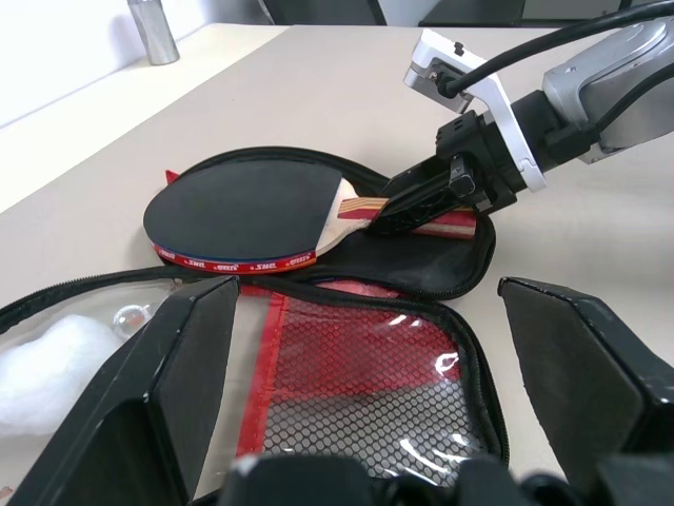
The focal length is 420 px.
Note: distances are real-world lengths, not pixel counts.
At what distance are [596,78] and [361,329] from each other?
18.2 centimetres

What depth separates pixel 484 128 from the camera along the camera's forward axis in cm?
23.7

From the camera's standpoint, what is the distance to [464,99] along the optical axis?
0.842ft

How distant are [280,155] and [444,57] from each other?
20.4 centimetres

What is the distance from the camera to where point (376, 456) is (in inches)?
7.30

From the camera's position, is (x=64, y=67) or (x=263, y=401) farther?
(x=64, y=67)

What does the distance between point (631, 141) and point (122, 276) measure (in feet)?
1.072

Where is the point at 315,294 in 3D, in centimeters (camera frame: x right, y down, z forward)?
(-1.3, 2.4, 25.7)

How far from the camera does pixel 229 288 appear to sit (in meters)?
0.098

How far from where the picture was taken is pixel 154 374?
0.061m

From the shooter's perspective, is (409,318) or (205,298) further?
(409,318)

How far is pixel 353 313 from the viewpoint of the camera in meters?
0.249

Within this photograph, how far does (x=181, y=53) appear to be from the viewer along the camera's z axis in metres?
0.745

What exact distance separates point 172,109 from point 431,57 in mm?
433

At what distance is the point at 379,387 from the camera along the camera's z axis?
212mm

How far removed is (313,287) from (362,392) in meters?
0.076

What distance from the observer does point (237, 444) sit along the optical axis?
19.6 centimetres

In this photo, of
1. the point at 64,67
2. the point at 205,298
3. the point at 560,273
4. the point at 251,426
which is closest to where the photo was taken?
the point at 205,298

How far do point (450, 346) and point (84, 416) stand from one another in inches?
7.83

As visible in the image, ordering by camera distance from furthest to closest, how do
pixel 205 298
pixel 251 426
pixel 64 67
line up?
pixel 64 67
pixel 251 426
pixel 205 298

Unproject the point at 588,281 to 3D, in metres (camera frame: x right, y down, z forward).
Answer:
(0.157, 0.017, 0.258)

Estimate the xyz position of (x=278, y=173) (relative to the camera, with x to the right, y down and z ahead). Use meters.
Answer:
(-0.050, -0.071, 0.361)

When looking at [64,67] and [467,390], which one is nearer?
[467,390]
